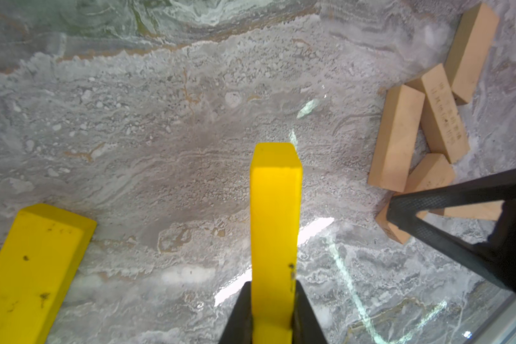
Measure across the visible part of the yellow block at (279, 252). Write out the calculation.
Real span ≈ 1.4 cm
Edge pixels: (251, 252), (296, 253)
Apparent span = √((296 − 251)² + (253 − 252)²) = 45 px
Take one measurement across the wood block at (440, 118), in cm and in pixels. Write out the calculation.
Real span ≈ 7.5 cm
Edge pixels: (424, 73), (455, 161)
Apparent span = √((455 − 424)² + (161 − 73)²) = 93 px
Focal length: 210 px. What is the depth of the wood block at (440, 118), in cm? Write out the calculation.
Distance from the camera = focal length × real span ÷ apparent span = 210 × 7.5 ÷ 93 = 16.9 cm
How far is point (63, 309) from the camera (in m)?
0.125
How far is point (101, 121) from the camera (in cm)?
12.3
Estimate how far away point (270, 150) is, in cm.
6.8
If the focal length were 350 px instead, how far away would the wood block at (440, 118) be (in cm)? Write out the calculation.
Distance from the camera = focal length × real span ÷ apparent span = 350 × 7.5 ÷ 93 = 28.2 cm
